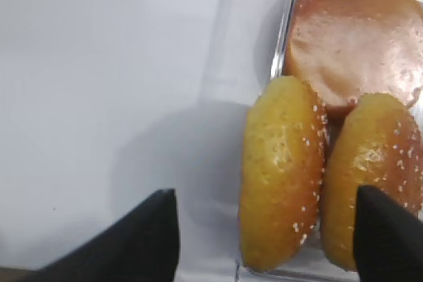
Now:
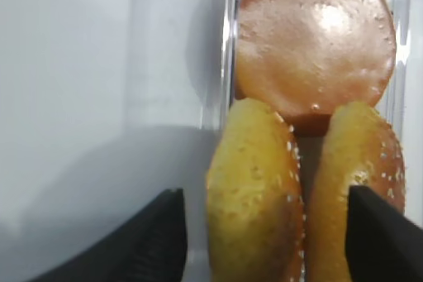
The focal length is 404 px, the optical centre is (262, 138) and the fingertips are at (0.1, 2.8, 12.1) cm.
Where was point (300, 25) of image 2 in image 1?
[347, 32]
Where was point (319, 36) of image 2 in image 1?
[363, 43]
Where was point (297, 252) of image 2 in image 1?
[311, 190]
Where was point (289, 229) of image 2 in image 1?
[305, 165]
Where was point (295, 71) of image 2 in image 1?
[338, 69]
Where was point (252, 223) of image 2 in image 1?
[274, 150]
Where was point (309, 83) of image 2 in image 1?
[350, 80]
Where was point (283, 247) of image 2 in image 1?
[298, 176]
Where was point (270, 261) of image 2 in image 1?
[286, 184]
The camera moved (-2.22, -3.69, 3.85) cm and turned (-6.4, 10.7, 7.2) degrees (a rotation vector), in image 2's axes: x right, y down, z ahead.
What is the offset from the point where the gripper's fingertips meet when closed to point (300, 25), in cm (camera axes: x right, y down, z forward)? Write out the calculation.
Same point in image 1: (347, 32)
Lens distortion: small
Without the rotation = (347, 32) rotated by (6.4, -10.7, -7.2) degrees = (255, -21)
Disparity in y = -21 - 25 = -46 px
Pixels from centre = -21 - 138 = -159 px
Depth = (focal length * move down - pixels from centre * move ahead) / disparity = (404 * (-3.69) - (-159) * 3.85) / (-46) = (-1490.76 - (-612.15)) / (-46) = -878.61 / (-46) = 19.1 cm
Right of the camera = (x - centre x) * depth / focal length = (300 - 262) * 19.1 / 404 = 1.8 cm
Down from the camera = (y - centre y) * depth / focal length = (25 - 138) * 19.1 / 404 = -5.3 cm
From the fingertips = (right, down, depth) - fingertips = (1.8, -5.3, 19.1) - (0.1, 2.8, 12.1) = (1.7, -8.1, 7.0) cm
Is that point where the fingertips would close? no
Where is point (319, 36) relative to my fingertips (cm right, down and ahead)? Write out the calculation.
Same point in image 1: (363, 43)
Lens distortion: small
Without the rotation = (363, 43) rotated by (6.4, -10.7, -7.2) degrees = (272, -10)
Disparity in x = 272 - 319 = -47 px
Pixels from centre = 272 - 262 = 10 px
Depth = (focal length * move right - pixels from centre * move ahead) / disparity = (404 * (-2.22) - 10 * 3.85) / (-47) = (-896.88 - 38.5) / (-47) = -935.38 / (-47) = 19.9 cm
Right of the camera = (x - centre x) * depth / focal length = (319 - 262) * 19.9 / 404 = 2.8 cm
Down from the camera = (y - centre y) * depth / focal length = (36 - 138) * 19.9 / 404 = -5.0 cm
From the fingertips = (right, down, depth) - fingertips = (2.8, -5.0, 19.9) - (0.1, 2.8, 12.1) = (2.7, -7.8, 7.8) cm
Is that point where the fingertips would close? no
